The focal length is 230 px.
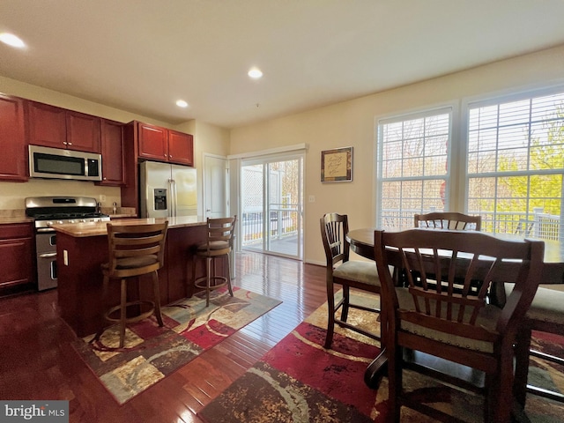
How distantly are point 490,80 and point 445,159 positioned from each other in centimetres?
94

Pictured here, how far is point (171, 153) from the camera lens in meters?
4.16

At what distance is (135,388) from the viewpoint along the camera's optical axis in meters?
1.38

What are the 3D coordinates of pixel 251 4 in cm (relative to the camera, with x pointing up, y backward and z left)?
(165, -187, 24)

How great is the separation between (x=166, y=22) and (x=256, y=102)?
183 centimetres

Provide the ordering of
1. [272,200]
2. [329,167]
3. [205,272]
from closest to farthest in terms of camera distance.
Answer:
1. [205,272]
2. [329,167]
3. [272,200]

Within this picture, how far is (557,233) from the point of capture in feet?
7.97

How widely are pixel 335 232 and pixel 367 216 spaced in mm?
1685

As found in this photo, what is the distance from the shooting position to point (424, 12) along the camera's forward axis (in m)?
1.94

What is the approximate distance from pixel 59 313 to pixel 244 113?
3.72 m

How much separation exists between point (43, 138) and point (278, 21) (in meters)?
3.36

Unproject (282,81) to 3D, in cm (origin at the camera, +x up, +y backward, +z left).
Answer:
(171, -308, -1)

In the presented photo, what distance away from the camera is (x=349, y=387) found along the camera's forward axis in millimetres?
1396

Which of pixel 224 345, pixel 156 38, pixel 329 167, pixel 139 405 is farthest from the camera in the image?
pixel 329 167

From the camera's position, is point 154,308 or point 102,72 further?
point 102,72

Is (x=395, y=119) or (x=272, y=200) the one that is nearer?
(x=395, y=119)

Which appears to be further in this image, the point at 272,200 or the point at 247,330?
the point at 272,200

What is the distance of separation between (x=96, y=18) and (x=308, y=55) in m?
1.94

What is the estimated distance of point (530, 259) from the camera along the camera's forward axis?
0.79 meters

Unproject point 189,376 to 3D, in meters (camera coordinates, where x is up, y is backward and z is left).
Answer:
(-1.05, -1.49, 0.58)

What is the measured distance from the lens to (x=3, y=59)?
260 cm

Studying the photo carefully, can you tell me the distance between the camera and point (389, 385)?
1147 millimetres

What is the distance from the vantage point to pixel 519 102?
8.36 feet
